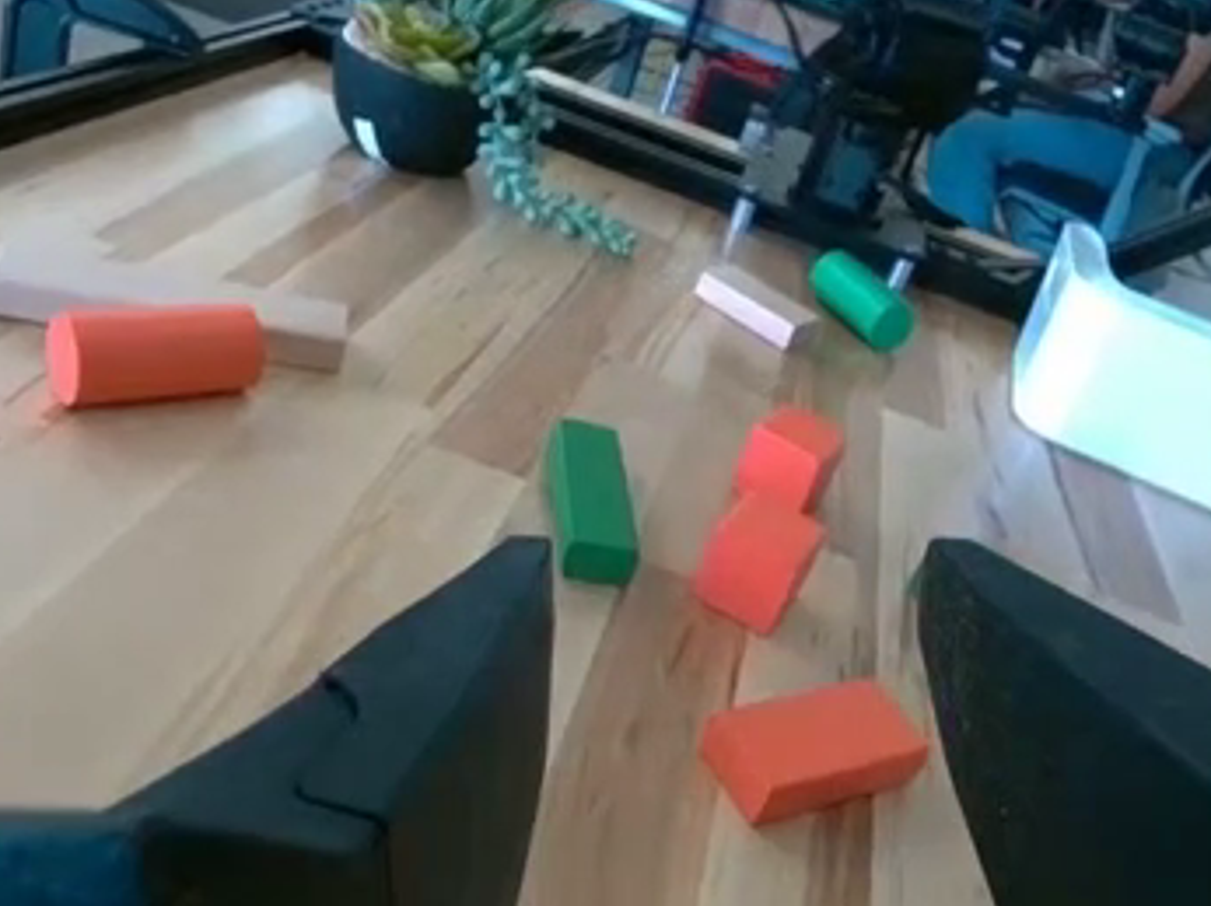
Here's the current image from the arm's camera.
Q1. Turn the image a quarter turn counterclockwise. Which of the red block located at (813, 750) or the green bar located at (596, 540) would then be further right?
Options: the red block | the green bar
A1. the red block

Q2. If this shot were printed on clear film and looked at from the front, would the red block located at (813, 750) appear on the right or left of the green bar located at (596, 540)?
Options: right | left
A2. right

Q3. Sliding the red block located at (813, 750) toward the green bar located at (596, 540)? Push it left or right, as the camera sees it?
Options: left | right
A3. left

